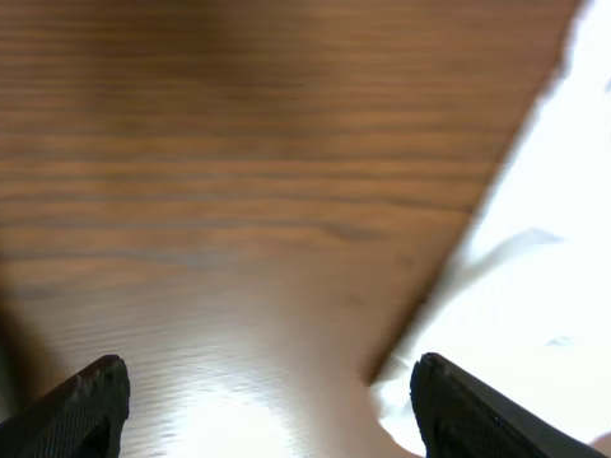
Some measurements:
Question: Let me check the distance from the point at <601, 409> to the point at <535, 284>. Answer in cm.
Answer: Just about 12.0cm.

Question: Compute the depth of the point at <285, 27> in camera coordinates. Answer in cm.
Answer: 22.2cm or so.

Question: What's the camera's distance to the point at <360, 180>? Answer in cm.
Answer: Approximately 24.4cm.

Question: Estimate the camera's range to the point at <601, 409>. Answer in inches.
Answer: About 12.7in from the camera.

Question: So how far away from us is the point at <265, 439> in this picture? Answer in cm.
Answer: 23.8cm.

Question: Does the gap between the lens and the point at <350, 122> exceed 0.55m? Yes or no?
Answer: no

